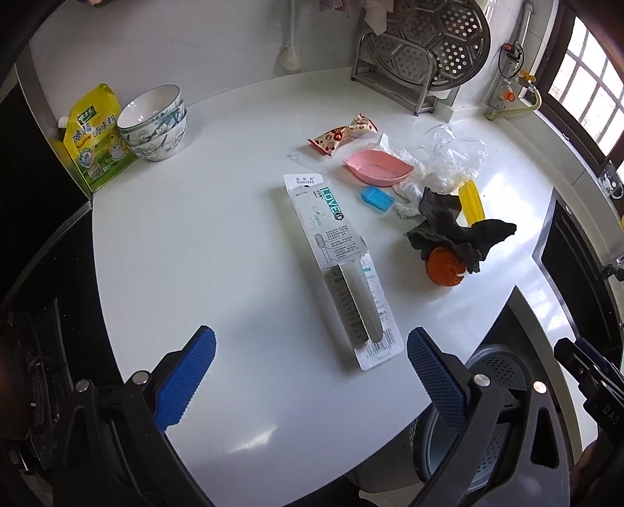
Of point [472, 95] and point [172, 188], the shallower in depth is point [172, 188].
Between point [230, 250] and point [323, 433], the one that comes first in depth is point [323, 433].
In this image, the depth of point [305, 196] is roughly 27.0 cm.
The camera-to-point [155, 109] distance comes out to 27.9 cm.
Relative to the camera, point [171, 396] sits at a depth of 6.4 cm.
